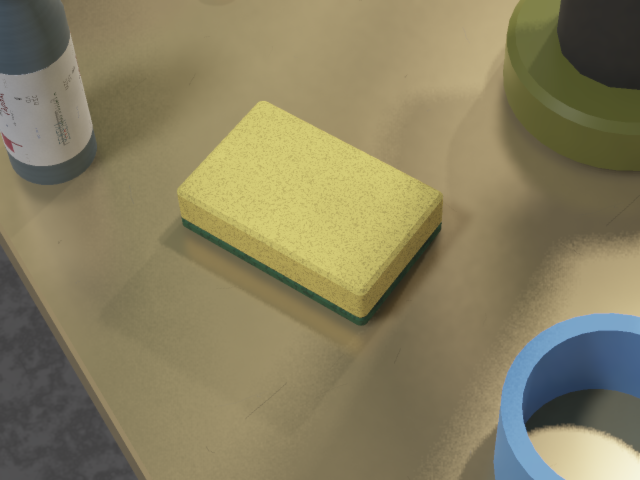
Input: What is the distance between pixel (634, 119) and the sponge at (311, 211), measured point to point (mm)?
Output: Approximately 157 mm
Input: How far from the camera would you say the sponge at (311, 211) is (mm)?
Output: Approximately 690 mm
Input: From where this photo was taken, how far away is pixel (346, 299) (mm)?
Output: Approximately 673 mm
